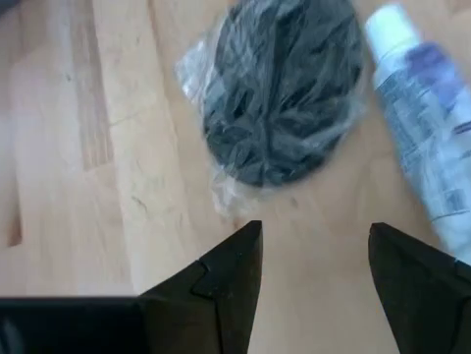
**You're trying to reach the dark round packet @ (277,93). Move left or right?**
Going by the photo, left.

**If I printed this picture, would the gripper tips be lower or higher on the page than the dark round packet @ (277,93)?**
The gripper tips are lower in the picture.

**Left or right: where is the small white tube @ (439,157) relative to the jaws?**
Pretty sure it's right.

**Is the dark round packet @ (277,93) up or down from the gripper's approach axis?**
Go up.

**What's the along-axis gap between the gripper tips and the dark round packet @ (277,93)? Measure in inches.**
2.0 inches in the pointing direction.

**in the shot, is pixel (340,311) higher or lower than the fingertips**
Pixel (340,311) is lower in the shot.

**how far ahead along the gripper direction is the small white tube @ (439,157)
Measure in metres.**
Around 0.012 metres to go.

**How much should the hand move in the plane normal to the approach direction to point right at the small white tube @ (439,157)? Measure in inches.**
You'd move 1.8 inches to the right and 0.9 inches up.

